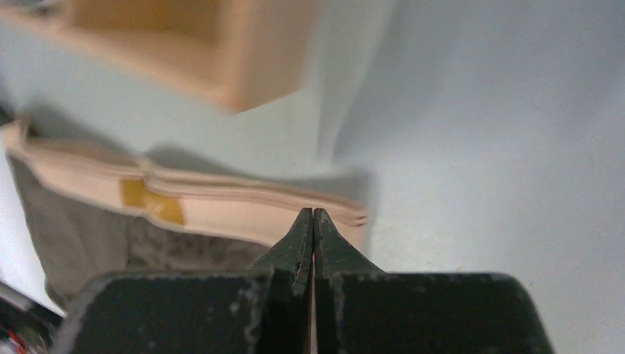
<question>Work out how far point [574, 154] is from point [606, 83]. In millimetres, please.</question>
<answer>Around 27 millimetres</answer>
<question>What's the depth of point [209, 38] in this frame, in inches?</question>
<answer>Around 6.2 inches</answer>
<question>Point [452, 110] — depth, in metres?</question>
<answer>Around 0.133 metres</answer>
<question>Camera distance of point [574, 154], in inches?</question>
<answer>Around 4.8 inches</answer>
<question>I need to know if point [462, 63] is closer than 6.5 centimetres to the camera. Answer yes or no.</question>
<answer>No</answer>
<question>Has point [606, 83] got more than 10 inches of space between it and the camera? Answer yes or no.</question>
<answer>No</answer>
